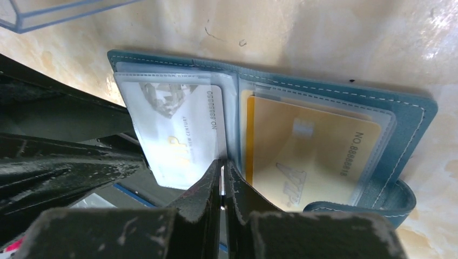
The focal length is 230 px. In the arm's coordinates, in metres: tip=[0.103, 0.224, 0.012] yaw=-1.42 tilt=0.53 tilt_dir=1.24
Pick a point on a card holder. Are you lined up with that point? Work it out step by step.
Card holder: at (386, 199)
Spot straight below the gripper: (226, 158)
Gap right in the image ≈ 0.086 m
Gap up in the image ≈ 0.016 m (measured parallel to the ground, though from here the point appears below the landing spot)
Image right, in the arm's axes = (cos(yaw), sin(yaw)) = (cos(-1.42), sin(-1.42)) = (0.150, -0.989)
Image up, in the arm's axes = (-sin(yaw), cos(yaw)) = (0.989, 0.150)
Move = gap right × image right + gap up × image up = 0.086 × (0.150, -0.989) + 0.016 × (0.989, 0.150) = (0.029, -0.083) m
Target = tip + move = (0.103, 0.224) + (0.029, -0.083) = (0.132, 0.141) m
Length of the move = √(0.029² + (-0.083)²) = 0.088 m
Lined up (within 0.02 m)? 0.088 ≥ 0.02, so no
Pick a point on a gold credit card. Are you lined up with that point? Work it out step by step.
Gold credit card: at (309, 148)
Spot straight below the gripper: (226, 158)
Gap right in the image ≈ 0.048 m
Gap up in the image ≈ 0.034 m
Image right, in the arm's axes = (cos(yaw), sin(yaw)) = (cos(-1.42), sin(-1.42)) = (0.150, -0.989)
Image up, in the arm's axes = (-sin(yaw), cos(yaw)) = (0.989, 0.150)
Move = gap right × image right + gap up × image up = 0.048 × (0.150, -0.989) + 0.034 × (0.989, 0.150) = (0.041, -0.042) m
Target = tip + move = (0.103, 0.224) + (0.041, -0.042) = (0.144, 0.182) m
Length of the move = √(0.041² + (-0.042)²) = 0.059 m
Lined up (within 0.02 m)? 0.059 ≥ 0.02, so no
